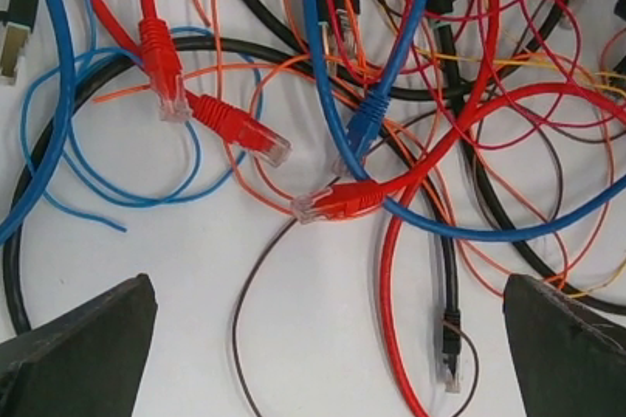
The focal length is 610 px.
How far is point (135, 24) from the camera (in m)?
0.266
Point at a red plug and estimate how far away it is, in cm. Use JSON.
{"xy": [230, 121], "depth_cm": 25.2}
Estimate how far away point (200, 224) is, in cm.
28.0
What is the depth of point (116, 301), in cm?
12.4
